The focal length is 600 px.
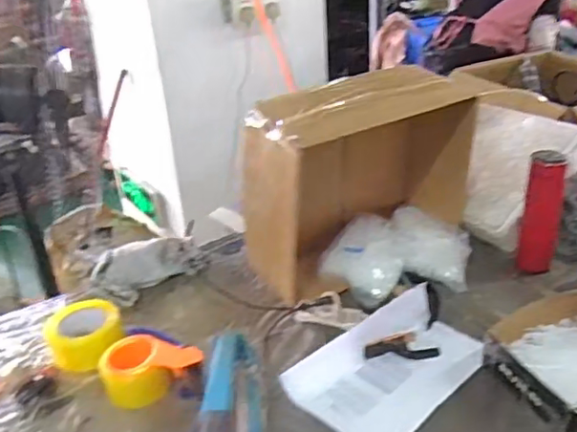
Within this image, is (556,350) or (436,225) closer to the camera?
(556,350)

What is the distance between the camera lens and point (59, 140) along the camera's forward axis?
1356mm

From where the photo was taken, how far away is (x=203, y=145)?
6.187ft

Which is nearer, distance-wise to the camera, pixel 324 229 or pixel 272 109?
pixel 272 109

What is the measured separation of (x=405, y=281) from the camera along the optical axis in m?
1.11

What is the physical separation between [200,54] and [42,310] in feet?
3.11

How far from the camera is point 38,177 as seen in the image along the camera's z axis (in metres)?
1.40

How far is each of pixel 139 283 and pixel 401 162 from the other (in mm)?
577

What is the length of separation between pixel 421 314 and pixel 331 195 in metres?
0.33

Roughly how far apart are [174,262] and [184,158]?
73.2 centimetres

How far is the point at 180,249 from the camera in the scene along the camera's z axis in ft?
3.99

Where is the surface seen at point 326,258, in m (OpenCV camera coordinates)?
(0.072, 0.081, 1.133)

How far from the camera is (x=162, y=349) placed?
0.90 m

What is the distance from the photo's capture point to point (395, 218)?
4.115 ft

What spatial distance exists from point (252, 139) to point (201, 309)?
32.3cm

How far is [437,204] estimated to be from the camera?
1.23 meters

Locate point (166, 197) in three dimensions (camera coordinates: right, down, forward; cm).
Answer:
(-40.7, -6.2, 199.5)

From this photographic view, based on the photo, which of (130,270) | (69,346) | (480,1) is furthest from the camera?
(480,1)

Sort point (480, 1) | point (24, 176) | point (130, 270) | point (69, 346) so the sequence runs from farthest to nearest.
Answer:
point (480, 1)
point (24, 176)
point (130, 270)
point (69, 346)

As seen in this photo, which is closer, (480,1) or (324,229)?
(324,229)

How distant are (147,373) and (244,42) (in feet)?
3.85

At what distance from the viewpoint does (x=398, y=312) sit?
3.250 ft

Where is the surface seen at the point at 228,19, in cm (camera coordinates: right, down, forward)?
(-17.5, -57.6, 175.2)
